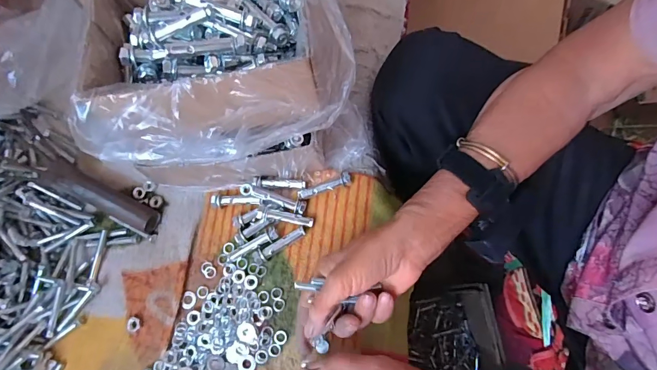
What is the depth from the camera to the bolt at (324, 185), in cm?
40.0
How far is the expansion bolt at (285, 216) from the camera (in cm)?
39.3
